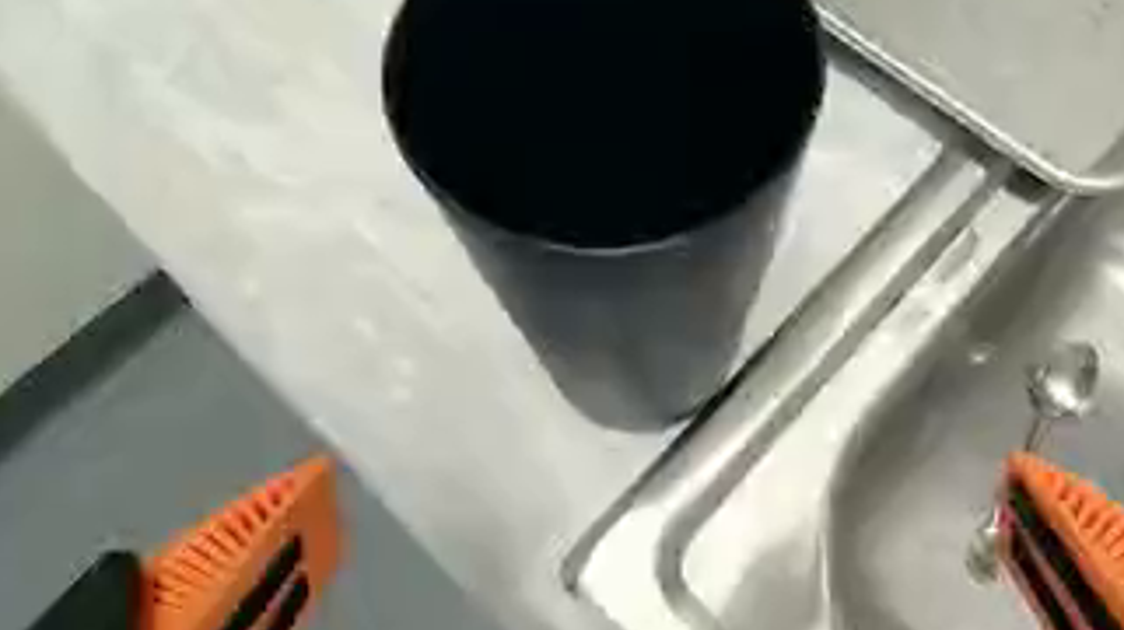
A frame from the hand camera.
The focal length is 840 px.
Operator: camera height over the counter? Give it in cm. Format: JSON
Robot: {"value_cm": 30.7}
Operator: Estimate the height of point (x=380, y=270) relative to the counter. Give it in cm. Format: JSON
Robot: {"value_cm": 0.0}
